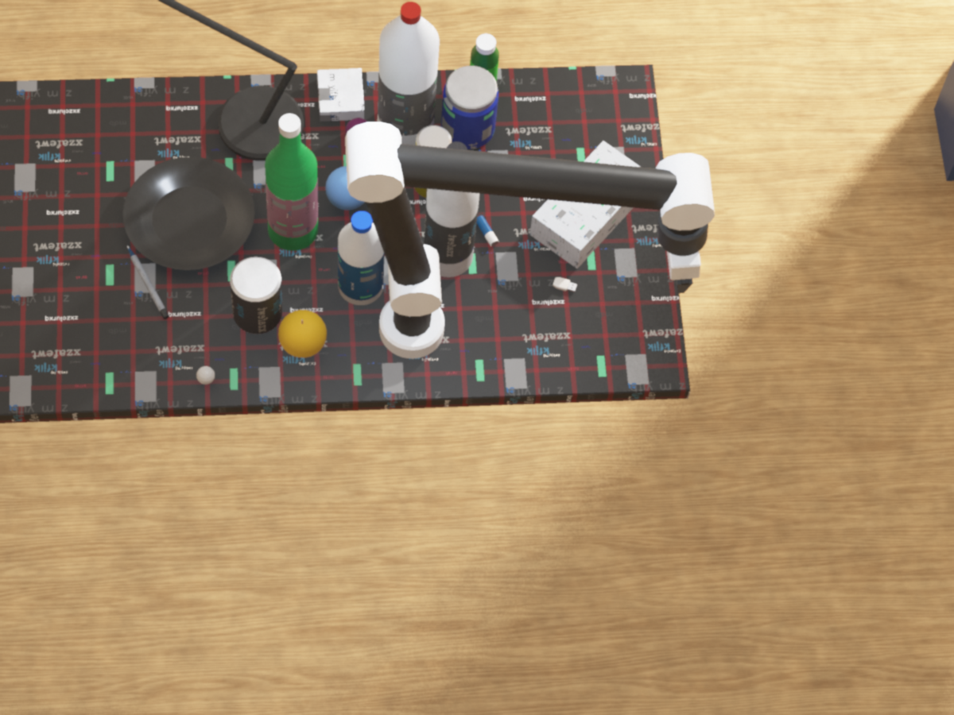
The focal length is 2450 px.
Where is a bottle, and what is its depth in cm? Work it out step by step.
Position in the image: (408, 73)
Edge pixels: (379, 71), (437, 74)
Size in pixels = √((437 - 379)² + (74 - 71)²) = 58 px
True size ≈ 8.6 cm
Depth = focal length · true size / size in pixels = 2450 · 8.6 / 58 = 363.3 cm
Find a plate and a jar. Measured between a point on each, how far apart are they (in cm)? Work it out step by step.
Plate: at (188, 213), depth ≈ 372.7 cm
Jar: at (470, 106), depth ≈ 370.4 cm
Difference across the image ≈ 45.7 cm
Depth difference = 372.7 - 370.4 = 2.3 cm
Straight-line distance = √(difference across the image² + depth difference²) = √(45.7² + 2.3²) = 45.8 cm
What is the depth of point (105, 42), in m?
4.881
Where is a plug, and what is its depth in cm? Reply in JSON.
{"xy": [564, 284], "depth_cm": 369.9}
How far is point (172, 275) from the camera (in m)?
3.681
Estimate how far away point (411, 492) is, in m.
4.472
